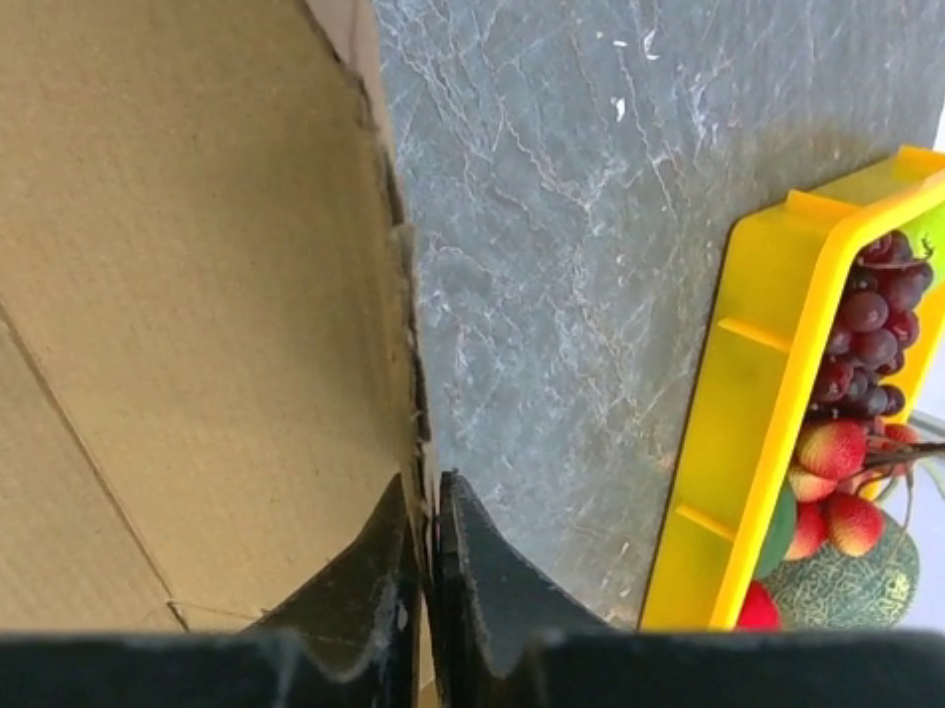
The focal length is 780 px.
**Question:** Am I, at my fingertips, closer than 0.13 m to the yellow tray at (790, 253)? (yes/no)
**Answer:** No.

**Question:** does the tool need to go right to center on the plain brown cardboard box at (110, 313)
(yes/no)
**Answer:** No.

**Question:** Along the gripper's pointing direction, how far is the fingertip plane from the plain brown cardboard box in metres? Leave out the unit.
**Answer:** 0.051

